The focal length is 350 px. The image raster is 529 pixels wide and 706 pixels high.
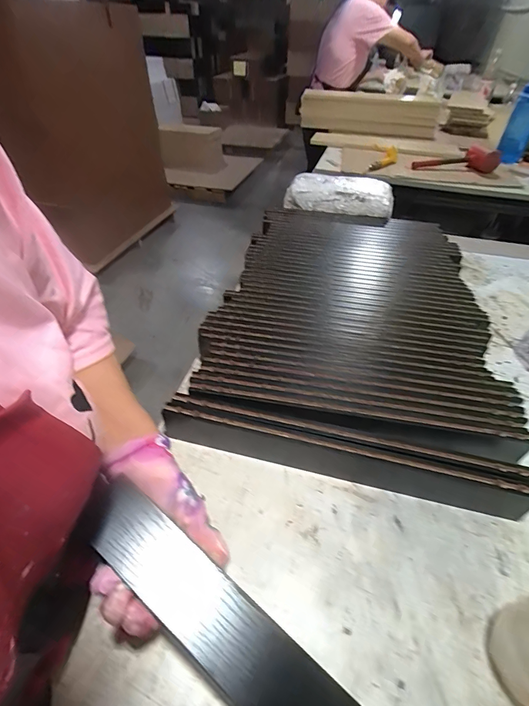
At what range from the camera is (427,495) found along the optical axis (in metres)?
0.376

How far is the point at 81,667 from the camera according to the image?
0.891ft

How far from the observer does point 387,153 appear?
55.72 inches

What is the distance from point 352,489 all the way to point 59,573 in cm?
28.1

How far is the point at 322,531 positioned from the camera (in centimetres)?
35.3

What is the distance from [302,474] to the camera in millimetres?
399

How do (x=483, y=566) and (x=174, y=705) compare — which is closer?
(x=174, y=705)

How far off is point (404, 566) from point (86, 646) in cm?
28.5

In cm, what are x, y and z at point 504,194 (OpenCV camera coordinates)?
(90.0, -59.4, 130.2)

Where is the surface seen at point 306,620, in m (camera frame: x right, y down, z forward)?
(0.036, 0.230, 0.300)

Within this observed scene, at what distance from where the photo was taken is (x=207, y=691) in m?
0.265

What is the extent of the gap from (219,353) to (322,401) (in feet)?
0.490

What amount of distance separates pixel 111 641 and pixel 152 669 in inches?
1.60

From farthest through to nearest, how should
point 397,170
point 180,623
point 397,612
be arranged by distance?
point 397,170
point 397,612
point 180,623

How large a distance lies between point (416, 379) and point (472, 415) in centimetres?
7.2

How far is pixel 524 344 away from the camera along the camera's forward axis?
1.884 feet

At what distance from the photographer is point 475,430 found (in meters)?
0.391

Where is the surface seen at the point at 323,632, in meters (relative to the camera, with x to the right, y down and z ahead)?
(0.050, 0.236, 0.294)

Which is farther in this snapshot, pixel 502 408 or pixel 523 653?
pixel 502 408

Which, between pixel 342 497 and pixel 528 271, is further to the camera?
pixel 528 271

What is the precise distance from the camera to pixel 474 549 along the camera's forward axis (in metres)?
0.347

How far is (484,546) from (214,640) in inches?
10.93

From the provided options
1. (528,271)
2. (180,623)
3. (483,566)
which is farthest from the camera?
(528,271)
